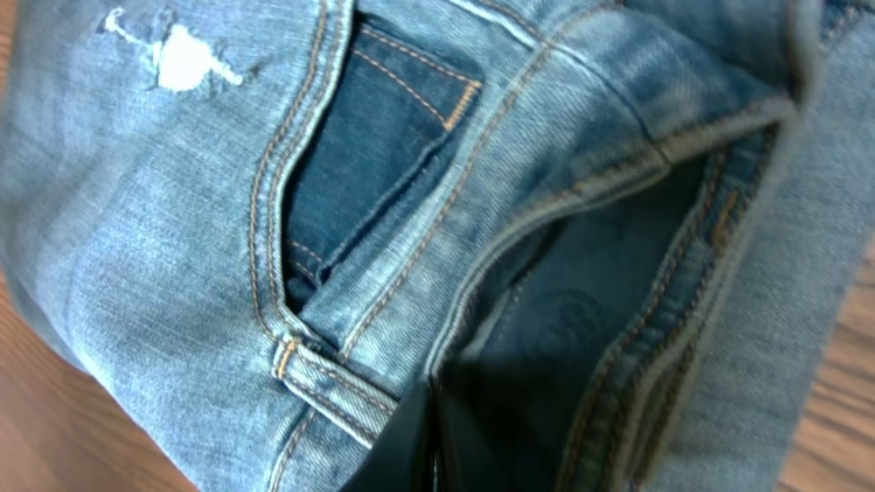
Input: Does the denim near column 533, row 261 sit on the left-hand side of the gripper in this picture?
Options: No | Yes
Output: No
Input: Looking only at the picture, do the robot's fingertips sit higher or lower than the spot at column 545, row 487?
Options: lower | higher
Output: higher
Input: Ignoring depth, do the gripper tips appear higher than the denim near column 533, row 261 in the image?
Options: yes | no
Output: no
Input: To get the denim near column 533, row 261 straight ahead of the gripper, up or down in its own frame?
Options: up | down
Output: up
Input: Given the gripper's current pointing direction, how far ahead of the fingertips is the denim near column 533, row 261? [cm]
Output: 1.8 centimeters.
